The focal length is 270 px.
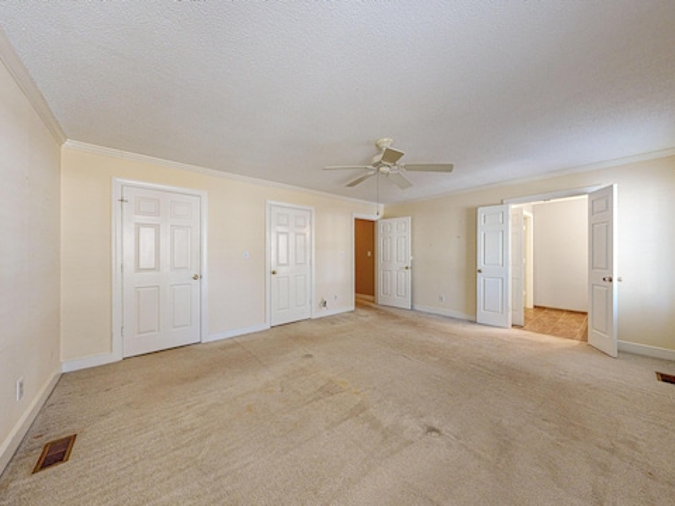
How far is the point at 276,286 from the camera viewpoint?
4637mm

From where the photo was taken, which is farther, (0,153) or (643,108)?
(643,108)

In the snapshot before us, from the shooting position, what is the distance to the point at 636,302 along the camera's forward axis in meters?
3.49

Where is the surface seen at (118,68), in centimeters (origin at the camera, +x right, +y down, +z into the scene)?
(-143, -121, 175)

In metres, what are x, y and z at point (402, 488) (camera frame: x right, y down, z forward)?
(0.35, 1.27, 1.48)

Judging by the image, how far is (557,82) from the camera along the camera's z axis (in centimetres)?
195

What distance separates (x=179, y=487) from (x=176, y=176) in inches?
133

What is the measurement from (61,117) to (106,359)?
249cm

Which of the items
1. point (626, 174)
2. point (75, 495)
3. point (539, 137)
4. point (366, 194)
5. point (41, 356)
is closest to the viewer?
point (75, 495)

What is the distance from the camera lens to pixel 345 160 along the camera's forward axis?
138 inches

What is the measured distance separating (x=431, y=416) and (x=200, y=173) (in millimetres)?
3913

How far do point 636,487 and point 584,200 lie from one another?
19.4ft

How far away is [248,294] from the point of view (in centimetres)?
427

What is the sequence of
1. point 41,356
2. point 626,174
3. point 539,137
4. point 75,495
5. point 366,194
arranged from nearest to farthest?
point 75,495 → point 41,356 → point 539,137 → point 626,174 → point 366,194

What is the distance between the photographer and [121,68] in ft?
5.75

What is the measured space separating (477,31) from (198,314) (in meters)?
4.06

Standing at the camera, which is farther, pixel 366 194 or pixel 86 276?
pixel 366 194

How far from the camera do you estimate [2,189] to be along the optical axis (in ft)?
5.39

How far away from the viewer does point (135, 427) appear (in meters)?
1.95

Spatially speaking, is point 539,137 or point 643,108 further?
point 539,137

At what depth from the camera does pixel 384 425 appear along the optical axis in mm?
2007

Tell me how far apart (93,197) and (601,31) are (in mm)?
4459

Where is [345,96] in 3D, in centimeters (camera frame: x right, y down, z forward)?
(5, -120, 208)
